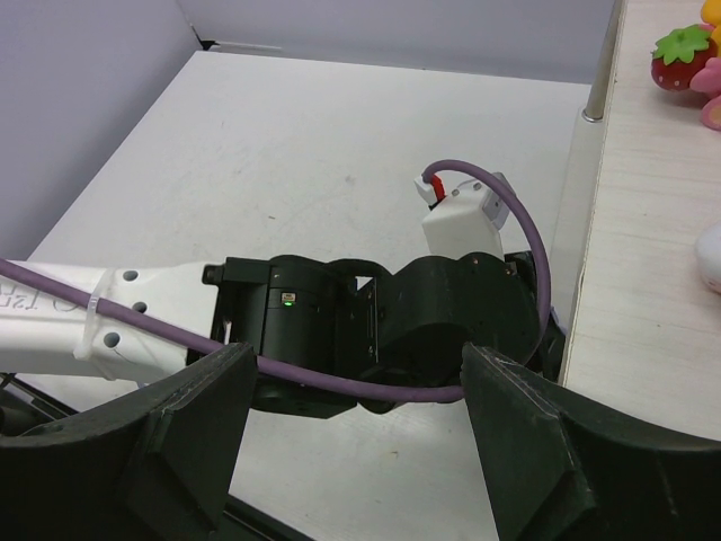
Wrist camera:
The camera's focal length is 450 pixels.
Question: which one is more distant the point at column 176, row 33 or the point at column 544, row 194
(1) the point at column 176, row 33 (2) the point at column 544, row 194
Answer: 1

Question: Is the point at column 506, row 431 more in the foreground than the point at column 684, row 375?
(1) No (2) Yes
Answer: 2

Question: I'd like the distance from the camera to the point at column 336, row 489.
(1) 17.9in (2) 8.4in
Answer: 1

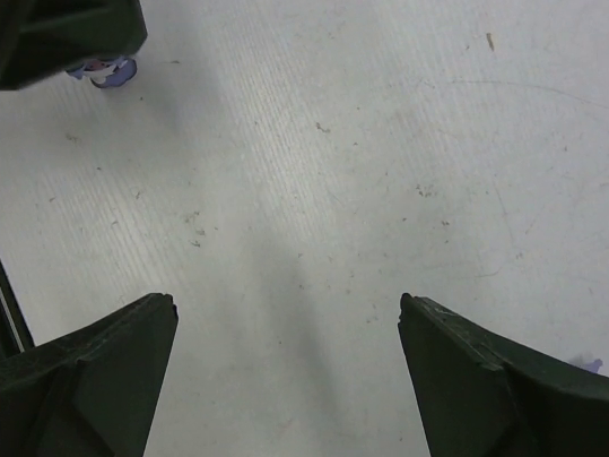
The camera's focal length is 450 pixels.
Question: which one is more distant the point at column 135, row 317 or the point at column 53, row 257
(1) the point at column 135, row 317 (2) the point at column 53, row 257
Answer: 2

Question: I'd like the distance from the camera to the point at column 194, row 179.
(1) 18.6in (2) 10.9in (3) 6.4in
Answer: 2

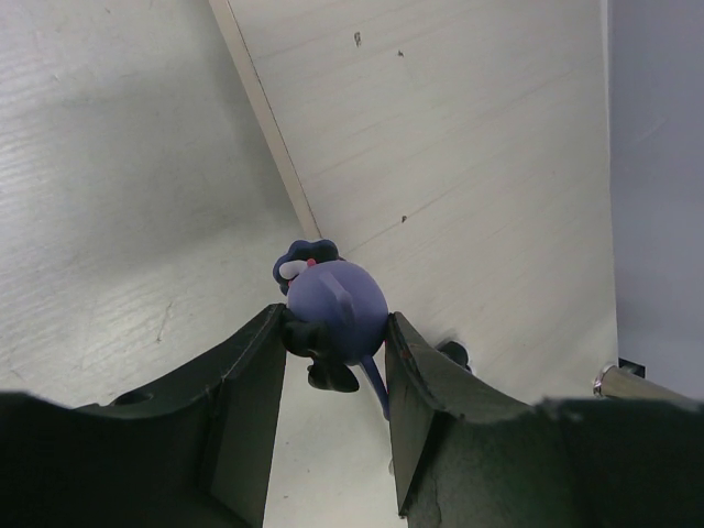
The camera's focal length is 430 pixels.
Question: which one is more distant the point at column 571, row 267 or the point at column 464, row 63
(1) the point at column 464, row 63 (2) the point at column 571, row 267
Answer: 2

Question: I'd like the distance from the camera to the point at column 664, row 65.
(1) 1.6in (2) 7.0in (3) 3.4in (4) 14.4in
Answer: 4

